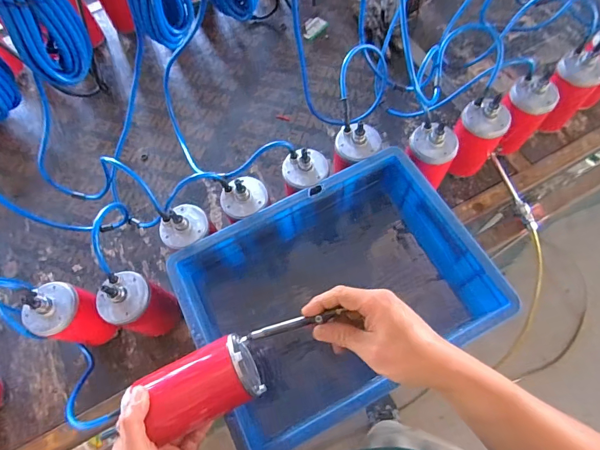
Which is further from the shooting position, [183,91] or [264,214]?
[183,91]

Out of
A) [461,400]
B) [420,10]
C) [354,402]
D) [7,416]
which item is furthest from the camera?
[420,10]

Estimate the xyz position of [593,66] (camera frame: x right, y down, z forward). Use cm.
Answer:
(49.2, -26.7, 61.7)

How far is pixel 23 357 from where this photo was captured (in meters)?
0.625

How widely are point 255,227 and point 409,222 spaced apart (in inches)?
10.68

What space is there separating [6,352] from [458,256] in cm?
76.0

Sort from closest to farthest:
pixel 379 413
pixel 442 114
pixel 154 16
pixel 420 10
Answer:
pixel 154 16, pixel 442 114, pixel 420 10, pixel 379 413

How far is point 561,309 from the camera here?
4.372 ft

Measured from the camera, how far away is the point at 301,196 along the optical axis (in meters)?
0.562

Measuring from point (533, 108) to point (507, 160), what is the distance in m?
0.135

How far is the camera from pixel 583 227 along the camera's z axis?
4.935ft

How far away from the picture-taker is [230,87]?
0.826 meters

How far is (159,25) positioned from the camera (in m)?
0.404

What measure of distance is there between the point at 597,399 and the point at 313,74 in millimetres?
1362

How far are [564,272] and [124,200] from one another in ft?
4.866

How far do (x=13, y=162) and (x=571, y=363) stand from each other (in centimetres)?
172.7

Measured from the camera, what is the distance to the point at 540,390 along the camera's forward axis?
122.9 cm

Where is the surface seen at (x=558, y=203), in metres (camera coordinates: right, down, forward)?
(0.495, -0.042, 0.703)

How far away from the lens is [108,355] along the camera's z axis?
0.616 meters

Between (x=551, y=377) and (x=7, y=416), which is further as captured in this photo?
(x=551, y=377)

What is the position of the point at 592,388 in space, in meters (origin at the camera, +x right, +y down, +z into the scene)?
(0.971, 0.543, 1.220)

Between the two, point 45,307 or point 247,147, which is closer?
point 45,307

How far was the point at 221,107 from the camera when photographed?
807 mm
